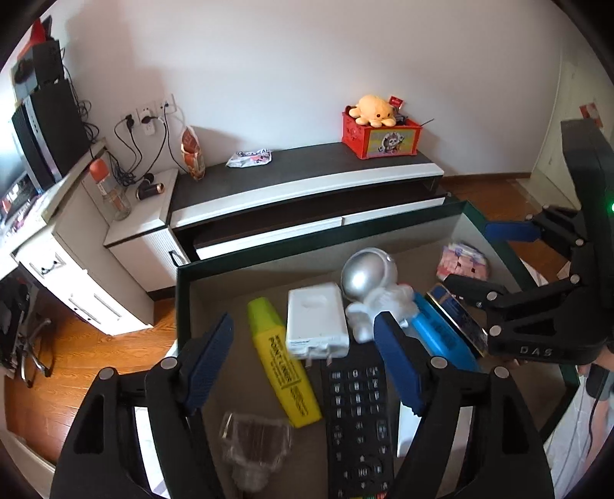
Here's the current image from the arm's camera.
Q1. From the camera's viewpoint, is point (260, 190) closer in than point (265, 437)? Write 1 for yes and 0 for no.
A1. 0

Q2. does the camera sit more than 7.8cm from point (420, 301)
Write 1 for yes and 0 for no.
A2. 1

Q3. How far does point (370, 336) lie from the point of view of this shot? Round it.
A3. ~15cm.

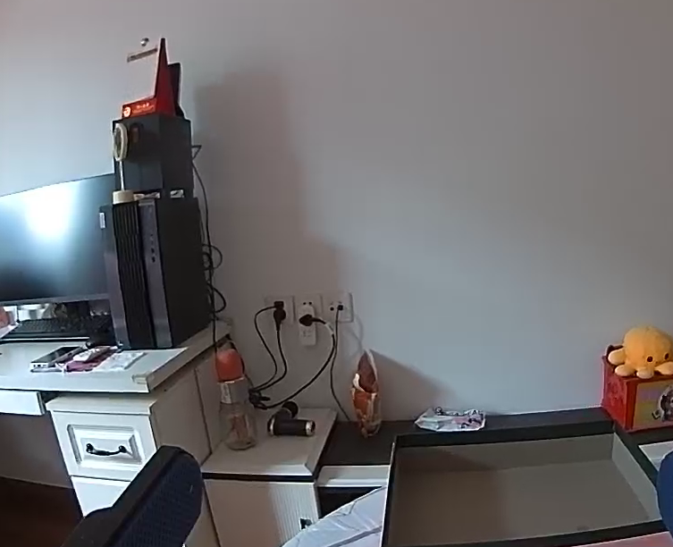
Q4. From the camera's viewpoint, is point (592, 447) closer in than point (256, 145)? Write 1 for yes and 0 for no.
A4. 1

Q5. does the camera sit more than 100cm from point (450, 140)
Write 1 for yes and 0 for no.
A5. 1

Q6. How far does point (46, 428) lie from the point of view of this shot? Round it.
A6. ~181cm.

